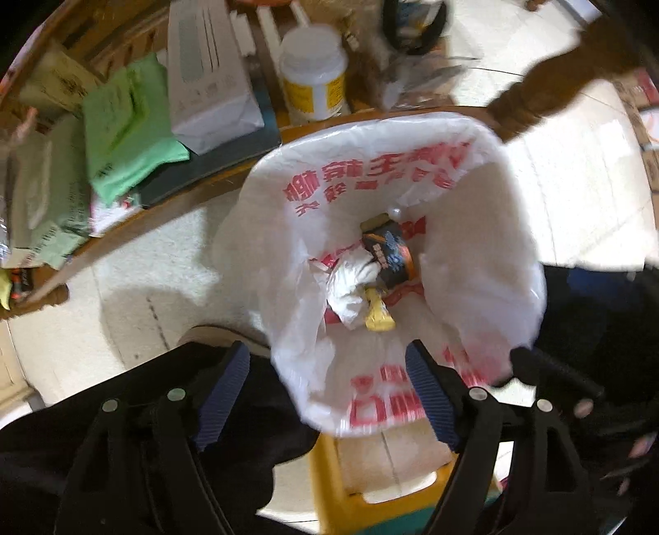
how far away is the white box at (210, 74) from the camera in this shot
Measure in inches.
5.2
Distance from the white box at (210, 74) to the dark carton at (389, 255) (inches)?
12.1
Say whether the yellow wrapper at (378, 317) sits closer to the lens than the crumpled white tissue at (350, 288) does.
Yes.
Estimate how far the yellow wrapper at (378, 317) lies from the low wooden shelf at (164, 205) in the physical scene. Measure in inches.
10.7
Does pixel (259, 86) lie beyond 4 inches of the camera?
Yes.
What's the z-distance of the dark carton at (389, 255) from the camera (inches)?
13.7
The white bottle at (314, 74) or the yellow stool at (328, 490), which one's closer?
white bottle
Tell me the distance from the viewpoint to pixel (378, 176). Measure in inches.
9.0
